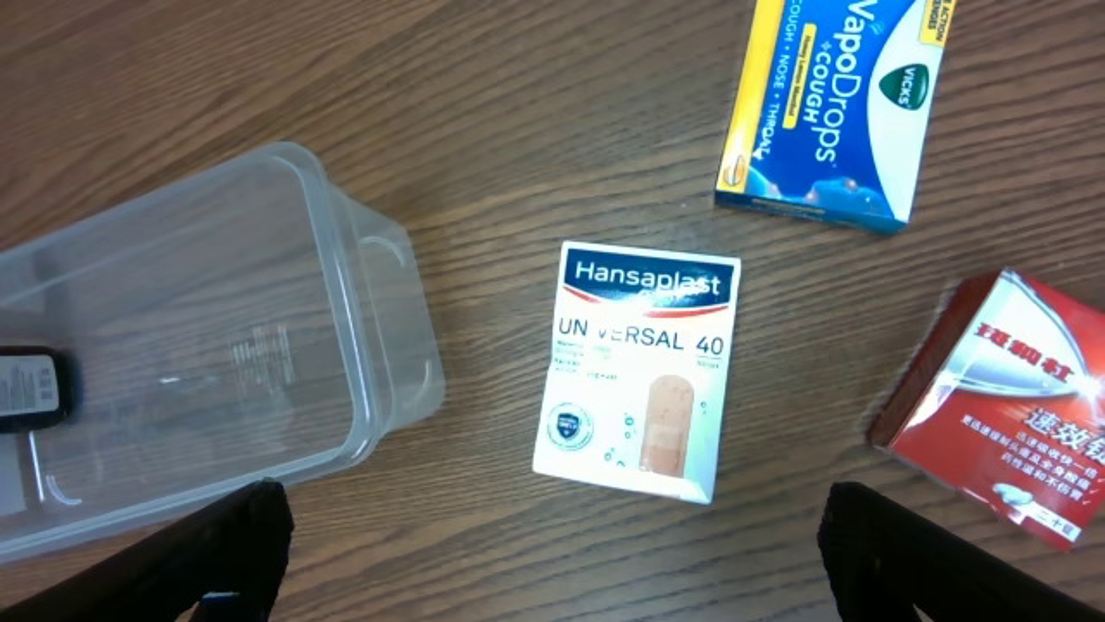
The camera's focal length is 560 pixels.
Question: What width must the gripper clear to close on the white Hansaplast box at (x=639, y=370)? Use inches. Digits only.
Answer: 3.1

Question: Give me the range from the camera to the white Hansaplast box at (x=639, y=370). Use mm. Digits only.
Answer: 247

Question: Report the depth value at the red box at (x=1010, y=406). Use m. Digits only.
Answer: 0.216

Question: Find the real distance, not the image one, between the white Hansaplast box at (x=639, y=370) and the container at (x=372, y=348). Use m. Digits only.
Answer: 0.113

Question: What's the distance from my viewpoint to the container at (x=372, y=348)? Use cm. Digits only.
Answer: 21.5

